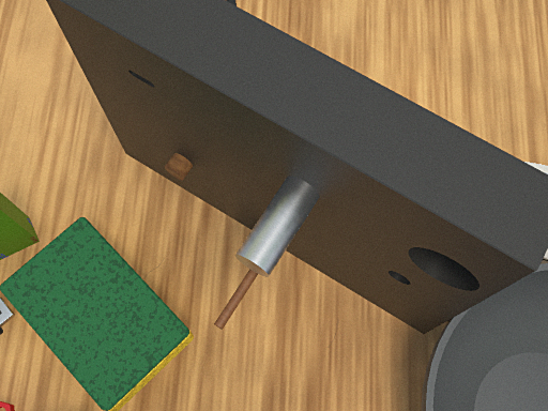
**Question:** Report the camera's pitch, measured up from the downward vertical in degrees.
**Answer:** 19

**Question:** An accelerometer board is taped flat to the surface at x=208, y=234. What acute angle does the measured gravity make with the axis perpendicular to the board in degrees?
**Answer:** 0

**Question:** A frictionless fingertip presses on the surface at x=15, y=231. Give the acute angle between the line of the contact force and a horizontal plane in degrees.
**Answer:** 0

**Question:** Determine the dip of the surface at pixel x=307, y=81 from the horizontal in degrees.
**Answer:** 0

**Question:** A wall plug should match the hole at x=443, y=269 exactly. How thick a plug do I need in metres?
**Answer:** 0.032

